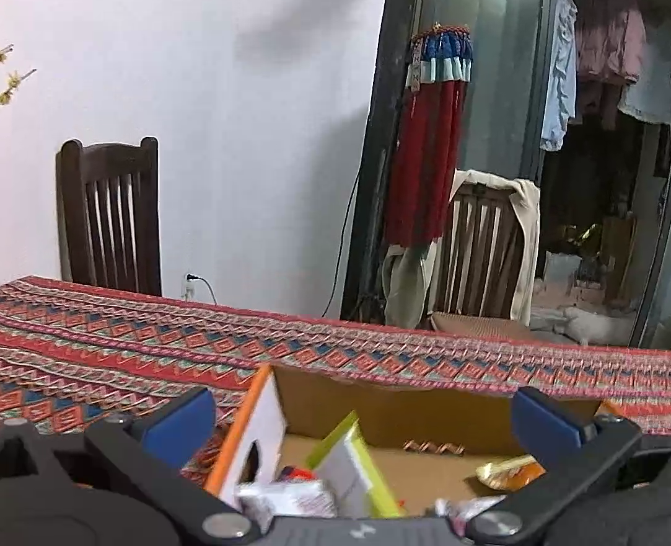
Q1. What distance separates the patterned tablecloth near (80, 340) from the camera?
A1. 506 mm

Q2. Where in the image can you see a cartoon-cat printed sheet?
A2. can't see any cartoon-cat printed sheet

